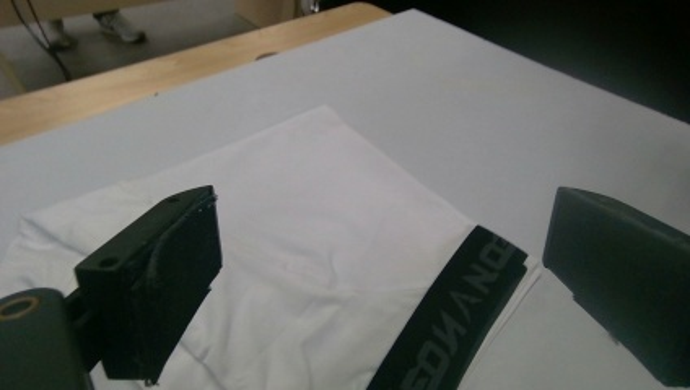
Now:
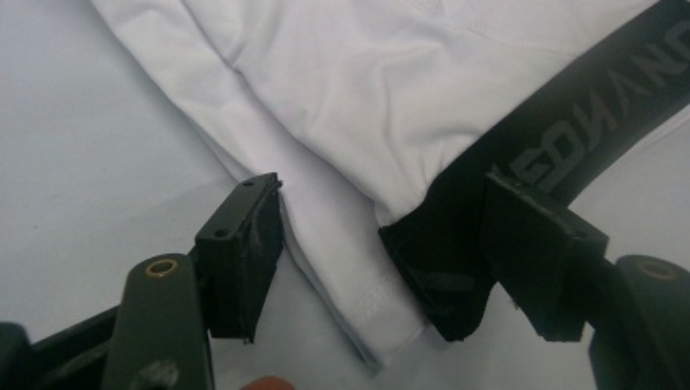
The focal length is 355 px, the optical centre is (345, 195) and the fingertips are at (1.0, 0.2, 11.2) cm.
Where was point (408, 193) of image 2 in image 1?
out of view
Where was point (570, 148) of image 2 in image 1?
[438, 359]
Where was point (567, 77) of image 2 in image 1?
[424, 306]
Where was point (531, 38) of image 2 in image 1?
[396, 283]
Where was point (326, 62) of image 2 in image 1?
[265, 346]
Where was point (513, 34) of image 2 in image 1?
[384, 284]
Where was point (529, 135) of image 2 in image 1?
[408, 359]
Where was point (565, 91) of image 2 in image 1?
[424, 318]
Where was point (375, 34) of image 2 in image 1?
[292, 309]
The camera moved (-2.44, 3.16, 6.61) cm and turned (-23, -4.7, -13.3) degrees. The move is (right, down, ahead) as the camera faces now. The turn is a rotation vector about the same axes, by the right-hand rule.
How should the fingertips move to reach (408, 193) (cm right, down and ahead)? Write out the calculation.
Match in image 1: out of view, so can't triangulate
Depth by eye ~ 9.5 cm
Right of the camera = (x - centre x) * depth / focal length = (408 - 345) * 9.5 / 355 = 1.7 cm
Down from the camera = (y - centre y) * depth / focal length = (193 - 195) * 9.5 / 355 = -0.1 cm
From the fingertips = (right, down, depth) - fingertips = (1.7, -0.1, 9.5) - (1.0, 0.2, 11.2) = (0.7, -0.3, -1.7) cm
Between the fingers? yes
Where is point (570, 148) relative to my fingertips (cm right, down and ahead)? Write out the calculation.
Match in image 1: (438, 359)
Lens distortion: small
With the camera's turn undone = (438, 359) rotated by (23, 4.7, 13.3) degrees = (437, 227)
Shift in x = 437 - 570 = -133 px
Pixels from centre = 437 - 345 = 92 px
Depth = (focal length * move right - pixels from centre * move ahead) / shift = (355 * (-2.44) - 92 * 6.61) / (-133) = (-866.2 - 608.12) / (-133) = -1474.32 / (-133) = 11.1 cm
Right of the camera = (x - centre x) * depth / focal length = (570 - 345) * 11.1 / 355 = 7.0 cm
Down from the camera = (y - centre y) * depth / focal length = (148 - 195) * 11.1 / 355 = -1.5 cm
From the fingertips = (right, down, depth) - fingertips = (7.0, -1.5, 11.1) - (1.0, 0.2, 11.2) = (6.0, -1.7, -0.1) cm
Between the fingers? no
